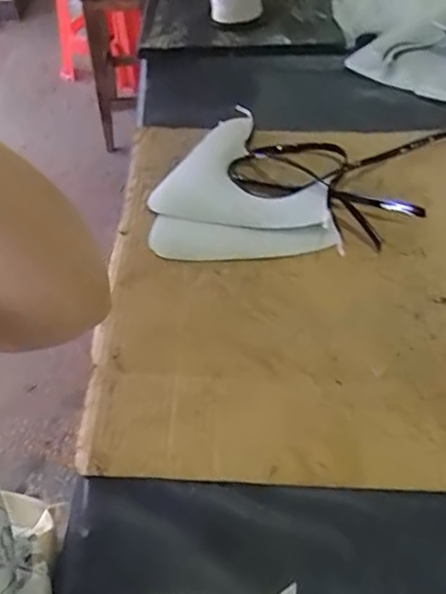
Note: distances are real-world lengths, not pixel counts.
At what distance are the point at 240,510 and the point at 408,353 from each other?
179mm

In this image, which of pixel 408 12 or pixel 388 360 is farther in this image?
pixel 408 12

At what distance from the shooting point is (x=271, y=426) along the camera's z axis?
1.239 feet

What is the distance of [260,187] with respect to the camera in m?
0.555

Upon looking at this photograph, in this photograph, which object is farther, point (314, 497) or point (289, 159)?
point (289, 159)

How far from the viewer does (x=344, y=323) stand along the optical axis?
440 millimetres

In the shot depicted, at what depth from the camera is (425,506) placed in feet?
1.136

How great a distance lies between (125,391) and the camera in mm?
397

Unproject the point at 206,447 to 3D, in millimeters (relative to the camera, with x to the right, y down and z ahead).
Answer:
(-11, 102, 366)

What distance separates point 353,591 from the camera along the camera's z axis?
306mm

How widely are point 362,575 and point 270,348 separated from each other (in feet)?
0.553

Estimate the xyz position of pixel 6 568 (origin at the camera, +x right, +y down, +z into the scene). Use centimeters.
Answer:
(-13.2, 16.6, 32.2)

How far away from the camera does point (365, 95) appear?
2.289 feet

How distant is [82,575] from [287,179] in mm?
405

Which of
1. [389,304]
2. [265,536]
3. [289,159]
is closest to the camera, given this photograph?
[265,536]

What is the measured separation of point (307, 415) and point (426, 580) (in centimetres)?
12.2

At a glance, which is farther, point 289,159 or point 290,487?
point 289,159

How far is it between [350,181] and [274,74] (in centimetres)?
24.9

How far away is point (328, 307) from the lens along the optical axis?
45.2 centimetres

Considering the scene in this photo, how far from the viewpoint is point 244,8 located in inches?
30.39

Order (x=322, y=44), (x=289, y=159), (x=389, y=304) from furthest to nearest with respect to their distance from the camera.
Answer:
1. (x=322, y=44)
2. (x=289, y=159)
3. (x=389, y=304)

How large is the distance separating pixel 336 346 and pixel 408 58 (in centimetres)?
43.1

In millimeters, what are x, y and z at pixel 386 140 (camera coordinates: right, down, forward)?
(175, -168, 602)
